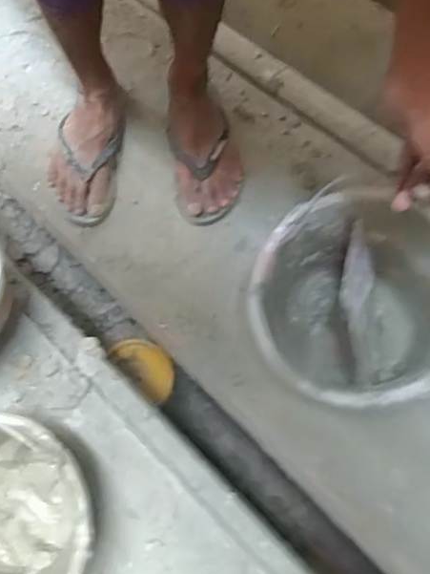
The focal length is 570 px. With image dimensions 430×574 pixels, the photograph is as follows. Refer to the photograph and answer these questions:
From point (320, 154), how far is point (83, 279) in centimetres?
203.4

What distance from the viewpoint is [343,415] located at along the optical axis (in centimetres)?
77.4

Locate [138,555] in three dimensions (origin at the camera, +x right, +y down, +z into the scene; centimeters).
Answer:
(-10.9, 35.8, 84.3)

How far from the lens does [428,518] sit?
2.502 ft

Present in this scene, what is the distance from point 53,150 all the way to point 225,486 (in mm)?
555

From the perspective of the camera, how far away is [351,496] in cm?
73.5

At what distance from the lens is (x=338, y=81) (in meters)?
1.14

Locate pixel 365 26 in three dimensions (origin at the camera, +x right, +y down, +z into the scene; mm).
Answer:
(299, -515, 1093)

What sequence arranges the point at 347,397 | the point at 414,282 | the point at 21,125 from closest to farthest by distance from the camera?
the point at 347,397
the point at 414,282
the point at 21,125

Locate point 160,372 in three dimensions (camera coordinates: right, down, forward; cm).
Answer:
(-22.3, 32.8, 234.0)

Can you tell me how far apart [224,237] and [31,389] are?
1.210 feet

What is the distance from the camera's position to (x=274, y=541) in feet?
2.84

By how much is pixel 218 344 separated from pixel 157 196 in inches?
9.50

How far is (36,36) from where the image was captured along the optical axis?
89.2cm

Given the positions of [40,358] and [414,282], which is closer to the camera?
[414,282]

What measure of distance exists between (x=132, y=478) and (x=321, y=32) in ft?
2.97

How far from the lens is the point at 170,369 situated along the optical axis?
2352mm

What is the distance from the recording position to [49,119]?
0.86 metres

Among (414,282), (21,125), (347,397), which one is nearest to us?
(347,397)

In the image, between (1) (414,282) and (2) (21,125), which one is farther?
(2) (21,125)

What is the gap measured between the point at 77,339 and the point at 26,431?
22.9 cm

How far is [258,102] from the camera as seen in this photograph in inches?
35.38

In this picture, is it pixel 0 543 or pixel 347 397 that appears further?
pixel 0 543
